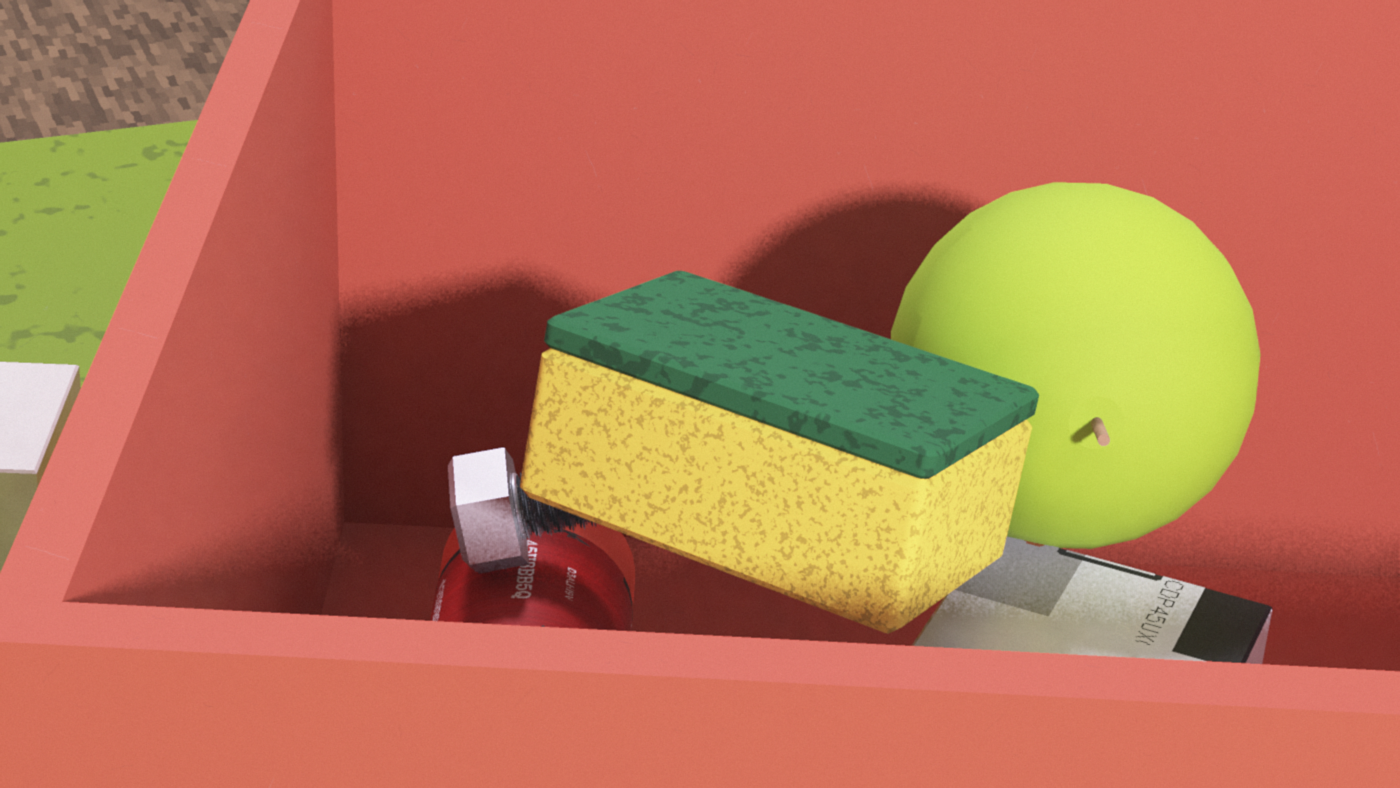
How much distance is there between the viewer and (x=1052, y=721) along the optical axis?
39.4 centimetres

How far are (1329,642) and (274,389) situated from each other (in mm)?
281

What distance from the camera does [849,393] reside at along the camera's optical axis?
530 mm

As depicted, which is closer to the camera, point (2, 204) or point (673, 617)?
point (673, 617)

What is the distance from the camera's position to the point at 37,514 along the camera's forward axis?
42.1cm

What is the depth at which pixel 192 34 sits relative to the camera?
2769 millimetres

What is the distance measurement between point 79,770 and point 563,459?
0.162 meters

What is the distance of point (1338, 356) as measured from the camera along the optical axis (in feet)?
2.275

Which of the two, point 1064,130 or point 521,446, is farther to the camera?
point 521,446

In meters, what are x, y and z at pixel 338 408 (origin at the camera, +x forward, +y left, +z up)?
(0.702, 0.092, -0.004)

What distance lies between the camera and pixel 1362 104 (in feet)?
2.161

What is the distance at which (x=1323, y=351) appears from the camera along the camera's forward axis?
2.273ft

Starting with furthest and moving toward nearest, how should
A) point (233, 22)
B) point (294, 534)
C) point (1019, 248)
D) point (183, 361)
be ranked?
point (233, 22) → point (294, 534) → point (1019, 248) → point (183, 361)

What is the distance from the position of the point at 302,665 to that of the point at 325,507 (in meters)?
0.297

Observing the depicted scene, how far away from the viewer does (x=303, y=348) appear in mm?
634

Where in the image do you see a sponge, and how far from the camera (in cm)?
(778,445), 52.2 cm

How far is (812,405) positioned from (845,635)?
0.183 metres

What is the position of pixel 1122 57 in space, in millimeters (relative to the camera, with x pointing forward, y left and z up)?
(654, -101, 80)
